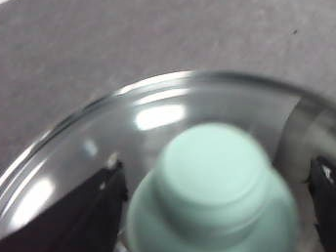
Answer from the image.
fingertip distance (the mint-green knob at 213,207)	0.015m
